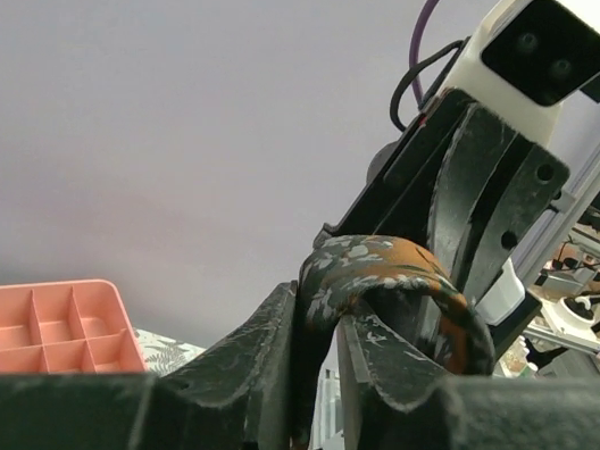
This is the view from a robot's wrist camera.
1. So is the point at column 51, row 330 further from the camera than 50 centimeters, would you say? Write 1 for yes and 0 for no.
1
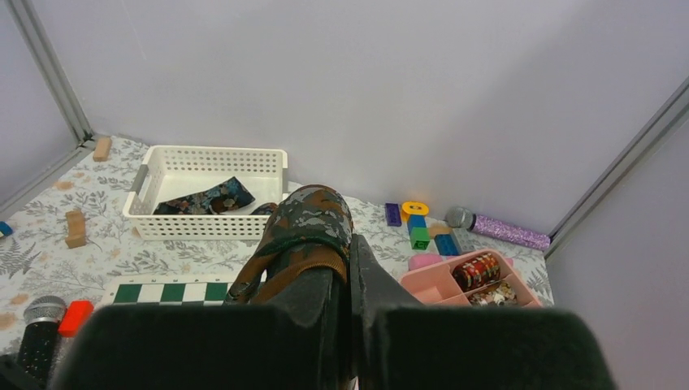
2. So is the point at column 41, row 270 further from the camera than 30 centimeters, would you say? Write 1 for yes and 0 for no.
1
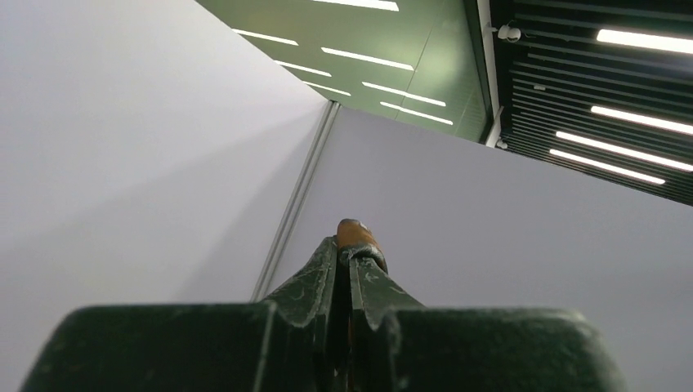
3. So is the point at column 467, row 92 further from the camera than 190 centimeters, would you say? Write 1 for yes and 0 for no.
1
